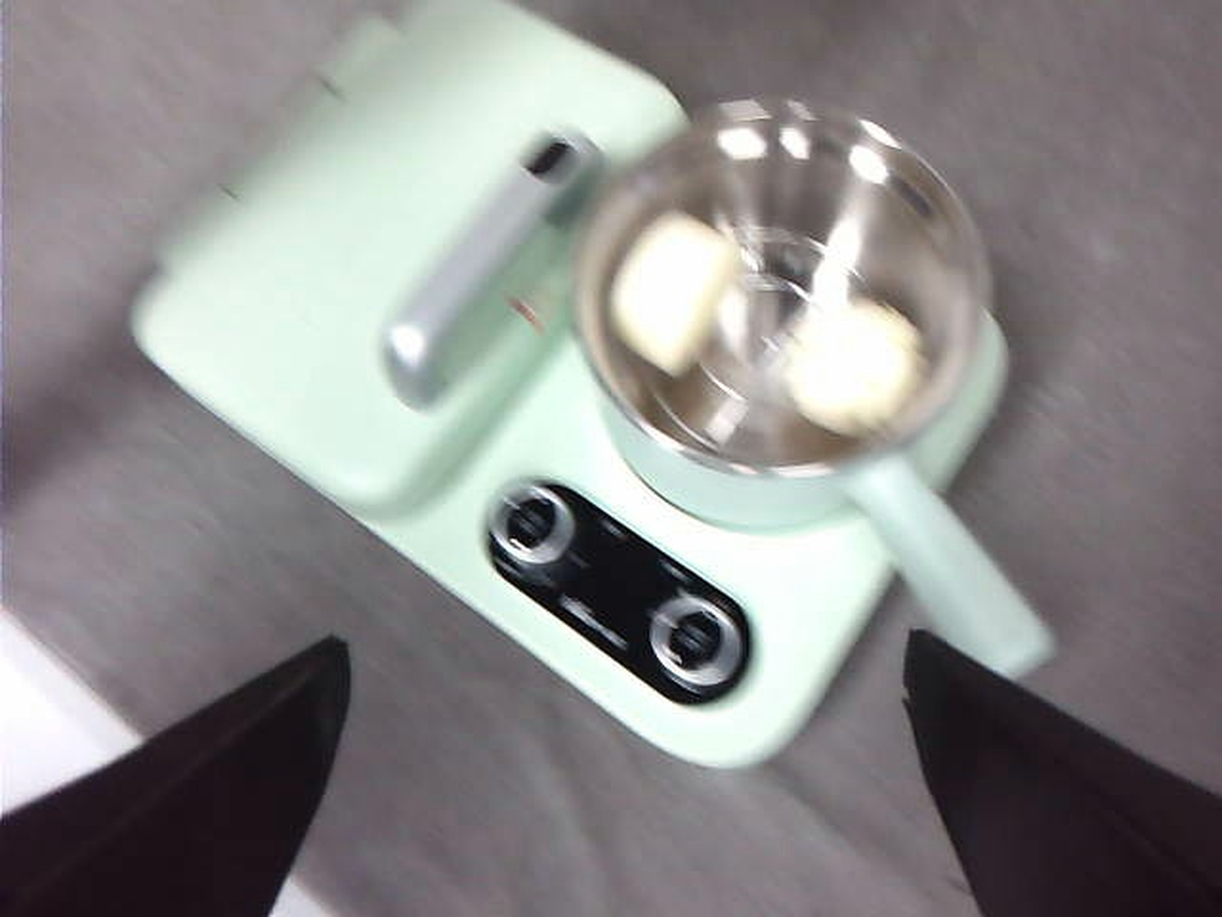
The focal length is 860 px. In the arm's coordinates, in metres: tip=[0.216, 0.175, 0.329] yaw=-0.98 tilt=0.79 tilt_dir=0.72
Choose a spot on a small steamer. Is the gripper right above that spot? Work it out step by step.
Small steamer: at (781, 289)
Spot straight below the gripper: (706, 783)
Error right in the image ~ 0.042 m
Error up in the image ~ 0.195 m
Image right, in the arm's axes = (cos(yaw), sin(yaw)) = (cos(-0.98), sin(-0.98)) = (0.557, -0.830)
Image up, in the arm's axes = (-sin(yaw), cos(yaw)) = (0.830, 0.557)
Move = error right * image right + error up * image up = 0.042 * (0.557, -0.830) + 0.195 * (0.830, 0.557) = (0.185, 0.074) m
Target = tip + move = (0.216, 0.175) + (0.185, 0.074) = (0.401, 0.249) m
Length of the move = sqrt(0.185**2 + 0.074**2) = 0.199 m
Lined up (within 0.02 m)? 0.199 >= 0.02, so no
